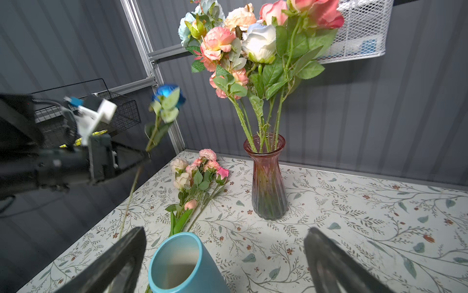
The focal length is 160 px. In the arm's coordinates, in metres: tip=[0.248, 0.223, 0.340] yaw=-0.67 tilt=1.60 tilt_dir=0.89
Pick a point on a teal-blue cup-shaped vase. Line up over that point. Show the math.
Teal-blue cup-shaped vase: at (182, 271)
Where the gripper would land: below the image
Error right in the image ≈ -0.105 m
Error up in the image ≈ 0.088 m
Image right, in the arm's axes = (cos(yaw), sin(yaw)) = (cos(-0.67), sin(-0.67)) = (0.784, -0.621)
Image up, in the arm's axes = (-sin(yaw), cos(yaw)) = (0.621, 0.784)
Move = error right × image right + error up × image up = -0.105 × (0.784, -0.621) + 0.088 × (0.621, 0.784) = (-0.028, 0.134) m
Goal = tip + move = (0.248, 0.223) + (-0.028, 0.134) = (0.220, 0.357) m
Length of the move = √((-0.028)² + 0.134²) = 0.137 m
Lined up before moving (within 0.02 m)? 0.137 ≥ 0.02, so no
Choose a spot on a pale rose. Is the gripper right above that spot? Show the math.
Pale rose: at (270, 10)
Where the gripper would land: below the image
Error right in the image ≈ 0.114 m
Error up in the image ≈ 0.324 m
Image right, in the arm's axes = (cos(yaw), sin(yaw)) = (cos(-0.67), sin(-0.67)) = (0.784, -0.621)
Image up, in the arm's axes = (-sin(yaw), cos(yaw)) = (0.621, 0.784)
Move = error right × image right + error up × image up = 0.114 × (0.784, -0.621) + 0.324 × (0.621, 0.784) = (0.291, 0.183) m
Goal = tip + move = (0.248, 0.223) + (0.291, 0.183) = (0.539, 0.406) m
Length of the move = √(0.291² + 0.183²) = 0.344 m
Lined up (within 0.02 m)? 0.344 ≥ 0.02, so no
